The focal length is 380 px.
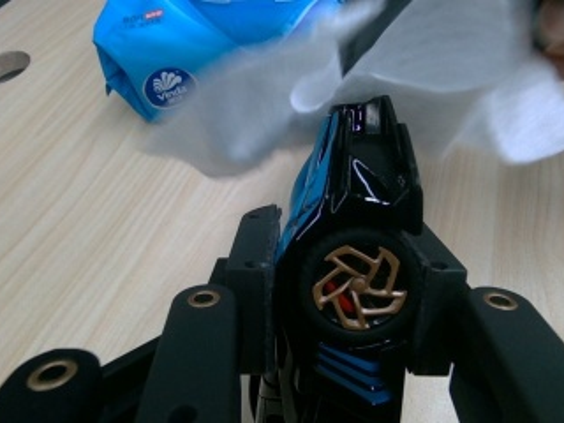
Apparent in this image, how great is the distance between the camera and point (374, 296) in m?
0.079

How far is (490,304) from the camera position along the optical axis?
68 millimetres

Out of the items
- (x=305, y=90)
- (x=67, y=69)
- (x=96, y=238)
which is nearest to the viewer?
(x=305, y=90)

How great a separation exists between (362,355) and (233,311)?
30 millimetres

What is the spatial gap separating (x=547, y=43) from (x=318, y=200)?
0.103 m

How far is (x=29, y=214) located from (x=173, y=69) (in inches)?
5.10

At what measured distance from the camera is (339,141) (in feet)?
0.288

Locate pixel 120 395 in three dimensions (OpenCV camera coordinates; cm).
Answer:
(-2.7, 3.1, 6.5)

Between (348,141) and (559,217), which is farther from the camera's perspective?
(559,217)

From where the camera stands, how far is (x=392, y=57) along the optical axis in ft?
0.312

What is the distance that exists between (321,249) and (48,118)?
0.982ft

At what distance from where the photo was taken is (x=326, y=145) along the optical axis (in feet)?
0.294

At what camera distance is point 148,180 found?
0.827ft

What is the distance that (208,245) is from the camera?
219mm

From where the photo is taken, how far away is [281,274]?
0.081 metres

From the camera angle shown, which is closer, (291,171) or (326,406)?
(326,406)

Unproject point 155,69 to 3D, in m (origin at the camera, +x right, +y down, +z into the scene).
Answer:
(-0.079, -0.089, 0.241)
